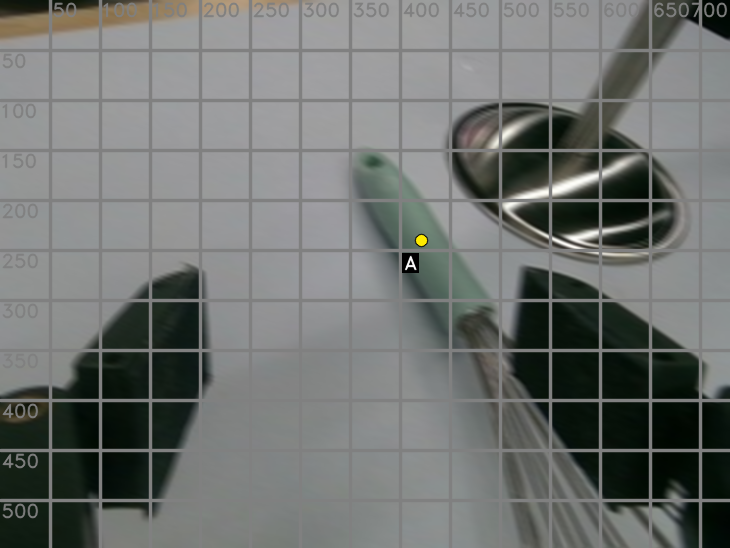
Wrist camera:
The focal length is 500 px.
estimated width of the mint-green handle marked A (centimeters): 2.4
